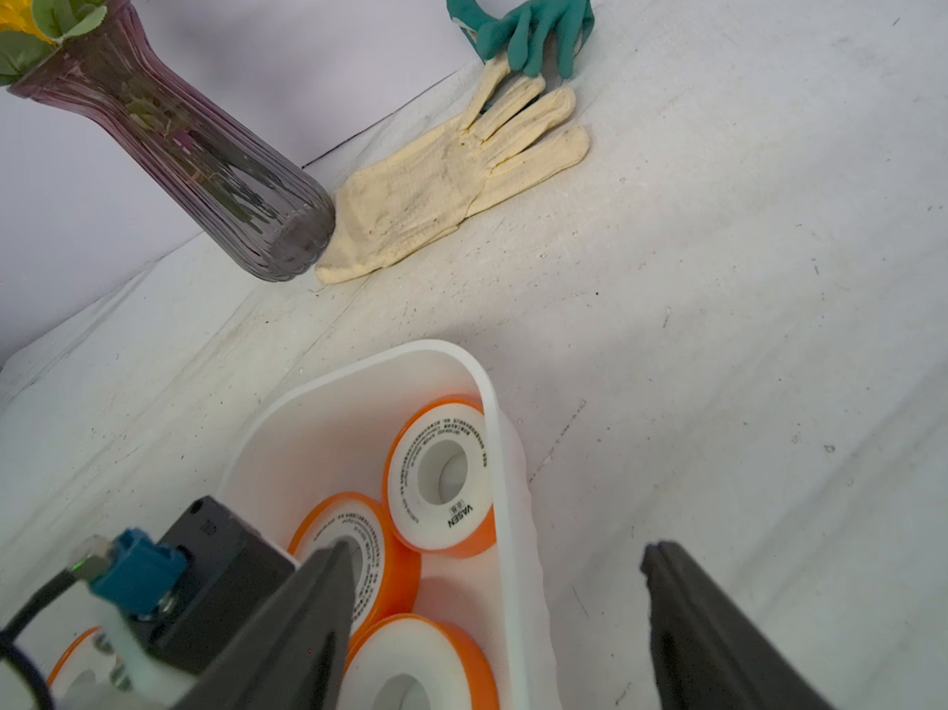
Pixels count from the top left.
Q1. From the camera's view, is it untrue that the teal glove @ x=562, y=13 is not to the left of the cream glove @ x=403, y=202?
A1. no

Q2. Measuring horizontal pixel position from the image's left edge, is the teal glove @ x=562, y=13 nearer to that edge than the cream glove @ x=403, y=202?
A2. no

